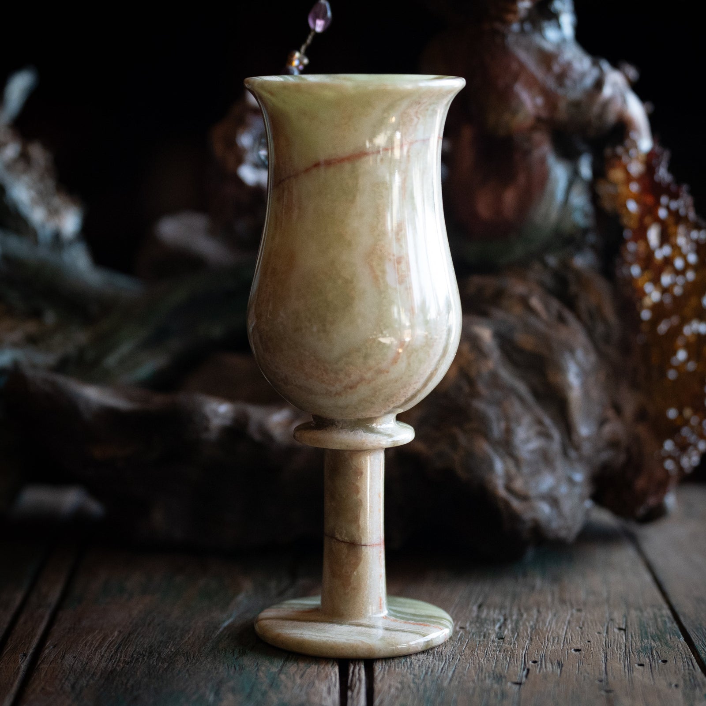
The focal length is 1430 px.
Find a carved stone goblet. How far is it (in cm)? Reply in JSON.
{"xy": [355, 324], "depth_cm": 36.4}
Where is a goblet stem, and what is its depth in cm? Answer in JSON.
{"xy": [354, 535], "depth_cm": 38.9}
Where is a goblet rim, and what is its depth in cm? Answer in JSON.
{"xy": [365, 80], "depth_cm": 35.8}
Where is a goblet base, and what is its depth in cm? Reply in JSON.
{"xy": [354, 634], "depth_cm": 38.5}
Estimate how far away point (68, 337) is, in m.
0.565
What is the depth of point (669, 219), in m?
0.470
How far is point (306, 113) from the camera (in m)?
0.363
